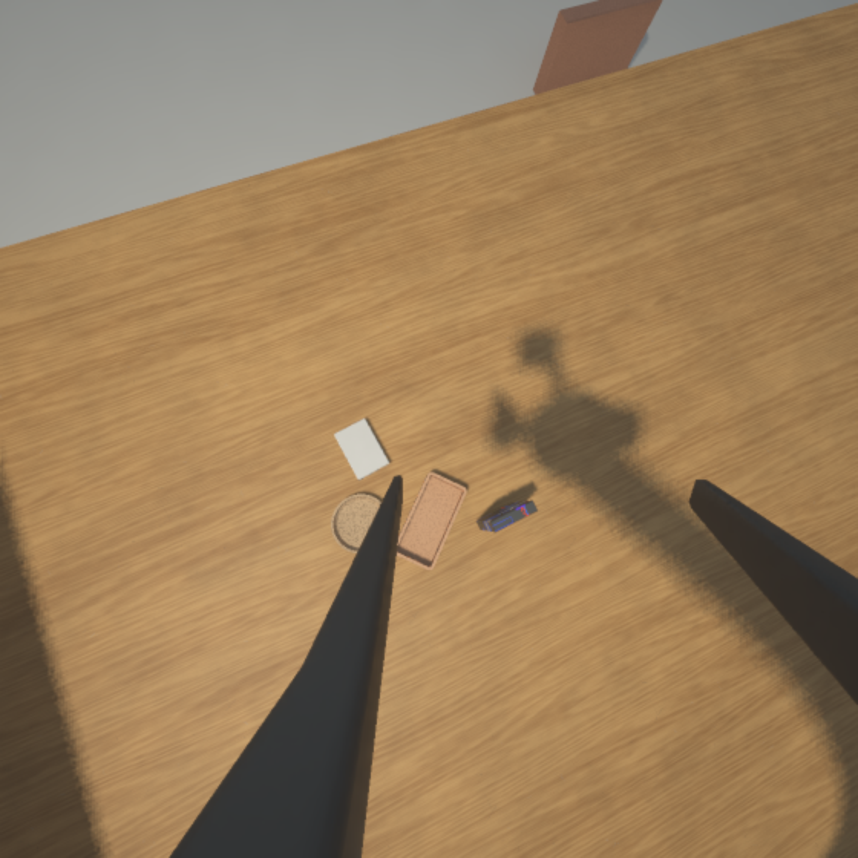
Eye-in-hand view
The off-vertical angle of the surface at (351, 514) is 89 deg.
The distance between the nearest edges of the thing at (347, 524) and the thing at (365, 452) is 1.4 centimeters.
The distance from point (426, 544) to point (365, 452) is 11.3 centimeters.
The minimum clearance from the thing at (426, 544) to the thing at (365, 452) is 4.1 centimeters.
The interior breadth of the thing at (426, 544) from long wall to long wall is 3.8 centimeters.
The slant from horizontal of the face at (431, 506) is 0 deg.
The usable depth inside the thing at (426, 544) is 1.4 centimeters.
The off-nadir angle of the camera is 13 deg.
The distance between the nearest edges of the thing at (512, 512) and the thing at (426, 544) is 2.3 centimeters.
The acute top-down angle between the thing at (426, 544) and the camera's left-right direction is 65 deg.
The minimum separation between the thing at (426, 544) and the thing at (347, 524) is 1.1 centimeters.
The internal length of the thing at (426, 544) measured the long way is 8.4 centimeters.
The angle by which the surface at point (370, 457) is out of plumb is 90 deg.
